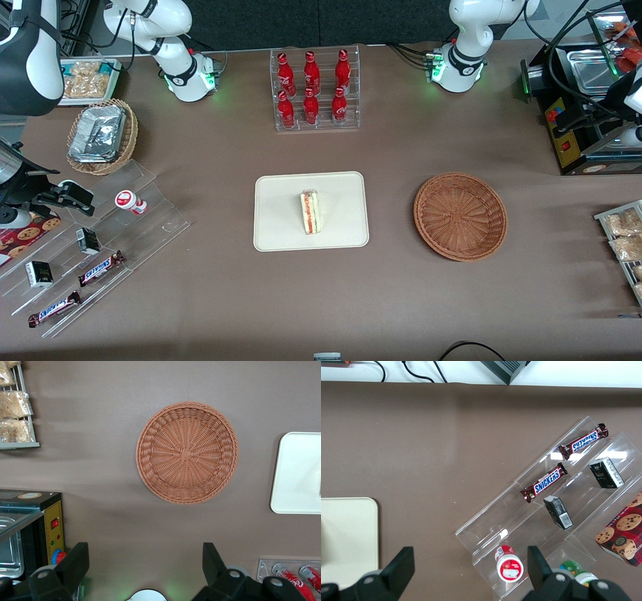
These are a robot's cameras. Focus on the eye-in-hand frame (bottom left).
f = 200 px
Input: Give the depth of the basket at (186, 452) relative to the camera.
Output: 60.0 cm.
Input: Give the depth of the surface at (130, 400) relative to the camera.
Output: 57.7 cm.
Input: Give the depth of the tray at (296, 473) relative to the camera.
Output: 62.0 cm.
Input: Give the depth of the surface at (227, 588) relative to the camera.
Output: 9.2 cm.
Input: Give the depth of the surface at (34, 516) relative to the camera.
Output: 51.9 cm.
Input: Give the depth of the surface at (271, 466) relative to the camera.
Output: 61.8 cm.
